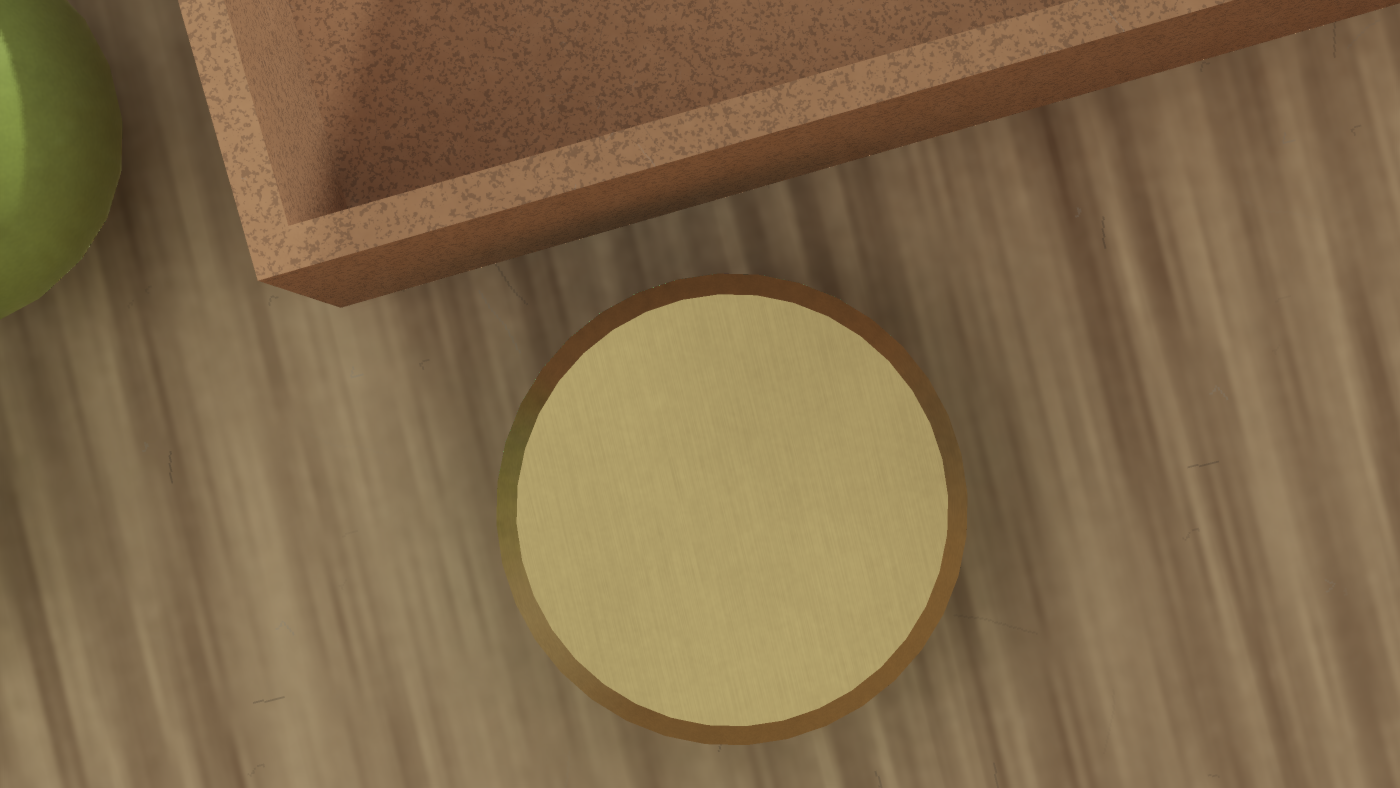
**i need the depth for pixel (637,409)
[a] 0.219 metres
[b] 0.363 metres**
[b] 0.363 metres

**Find the distance between pixel (846,650) and the camera.
[a] 2.007 metres
[b] 0.363 metres
[c] 0.641 metres
[d] 1.135 metres**
[b] 0.363 metres

**What is the true 3D distance from the can located at (731,509) to pixel (521,85)?
[a] 0.207 metres
[b] 0.096 metres
[c] 0.045 metres**
[b] 0.096 metres

**the depth at the can located at (731,509)?
[a] 0.212 metres
[b] 0.621 metres
[c] 0.363 metres**
[c] 0.363 metres

**Give an estimate of the distance between pixel (437,171) and pixel (686,44).
[a] 0.054 metres
[b] 0.031 metres
[c] 0.018 metres
[d] 0.095 metres**
[a] 0.054 metres

**Compute the norm of the vector from pixel (637,409) to pixel (622,695).
[a] 0.051 metres
[b] 0.107 metres**
[a] 0.051 metres

